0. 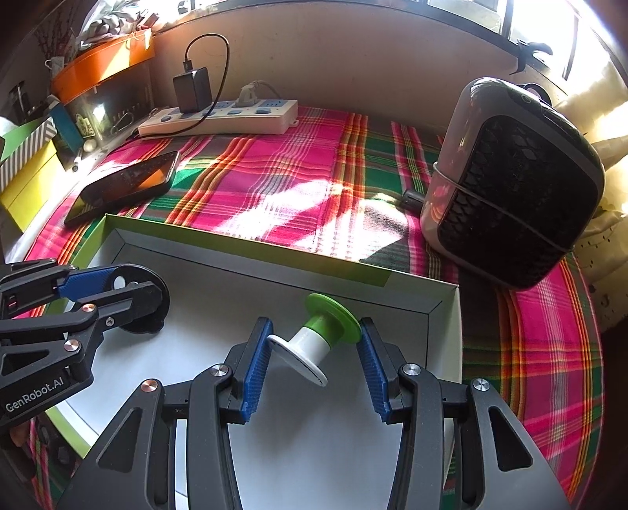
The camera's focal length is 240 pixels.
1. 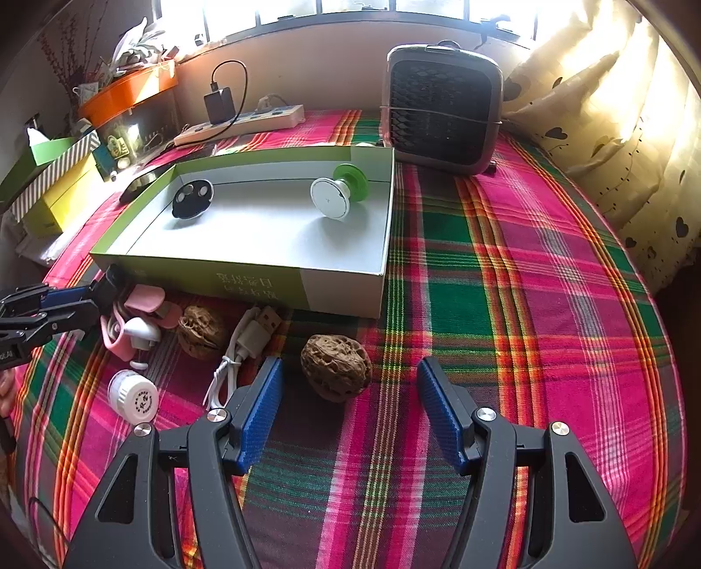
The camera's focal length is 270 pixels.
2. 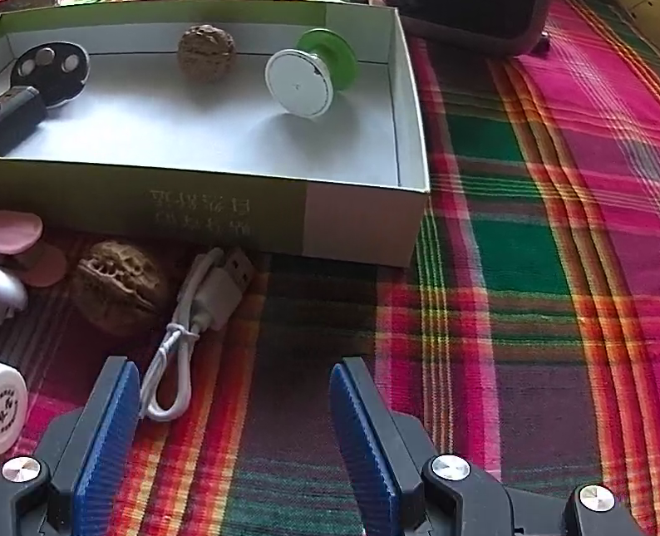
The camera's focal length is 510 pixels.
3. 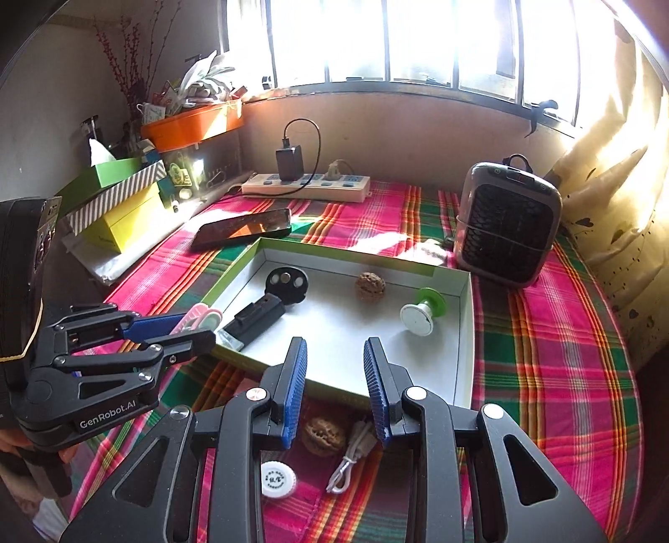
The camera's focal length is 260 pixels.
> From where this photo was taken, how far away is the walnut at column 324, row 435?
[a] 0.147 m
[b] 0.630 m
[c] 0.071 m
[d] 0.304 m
[a] 0.147 m
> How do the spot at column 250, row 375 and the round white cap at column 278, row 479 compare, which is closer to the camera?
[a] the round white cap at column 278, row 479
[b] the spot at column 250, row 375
[a] the round white cap at column 278, row 479
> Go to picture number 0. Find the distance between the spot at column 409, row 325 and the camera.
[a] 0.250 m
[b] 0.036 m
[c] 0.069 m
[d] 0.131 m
[d] 0.131 m
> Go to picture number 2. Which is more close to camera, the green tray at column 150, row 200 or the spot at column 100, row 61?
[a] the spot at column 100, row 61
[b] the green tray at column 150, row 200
[b] the green tray at column 150, row 200
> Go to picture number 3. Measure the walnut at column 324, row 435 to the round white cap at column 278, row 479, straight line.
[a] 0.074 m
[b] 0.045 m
[b] 0.045 m
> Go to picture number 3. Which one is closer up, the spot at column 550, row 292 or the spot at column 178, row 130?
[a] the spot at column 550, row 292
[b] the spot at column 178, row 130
[a] the spot at column 550, row 292
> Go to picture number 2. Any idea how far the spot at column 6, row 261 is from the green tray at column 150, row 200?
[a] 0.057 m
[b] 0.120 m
[a] 0.057 m
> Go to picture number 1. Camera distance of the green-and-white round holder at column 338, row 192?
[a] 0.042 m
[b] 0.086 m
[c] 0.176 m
[c] 0.176 m
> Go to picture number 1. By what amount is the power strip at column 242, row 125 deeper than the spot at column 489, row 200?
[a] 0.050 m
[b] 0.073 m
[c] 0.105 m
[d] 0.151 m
[d] 0.151 m
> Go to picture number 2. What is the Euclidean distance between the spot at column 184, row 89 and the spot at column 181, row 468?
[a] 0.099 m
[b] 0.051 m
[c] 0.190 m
[c] 0.190 m
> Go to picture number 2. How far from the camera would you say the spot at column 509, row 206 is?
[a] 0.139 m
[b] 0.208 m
[b] 0.208 m
